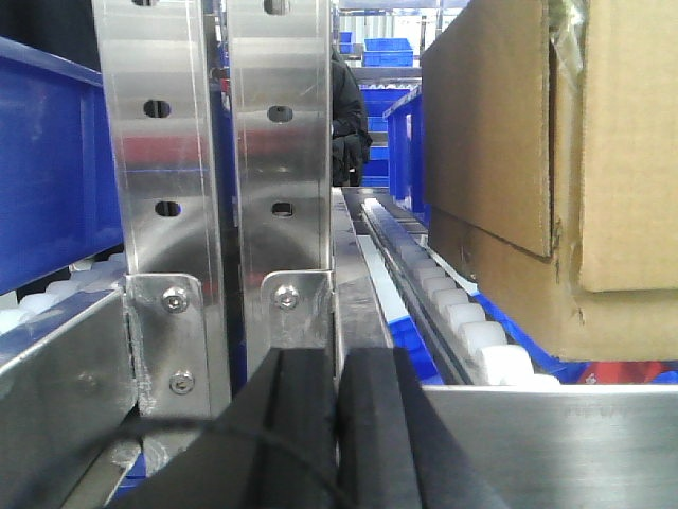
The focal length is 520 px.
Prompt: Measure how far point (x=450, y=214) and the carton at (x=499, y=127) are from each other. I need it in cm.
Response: 16.4 cm.

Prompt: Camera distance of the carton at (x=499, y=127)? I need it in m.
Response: 0.307 m.

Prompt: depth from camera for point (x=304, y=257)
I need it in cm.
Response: 28.4 cm.

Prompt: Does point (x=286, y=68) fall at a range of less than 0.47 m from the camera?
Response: Yes.

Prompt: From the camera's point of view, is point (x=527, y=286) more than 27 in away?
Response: No.

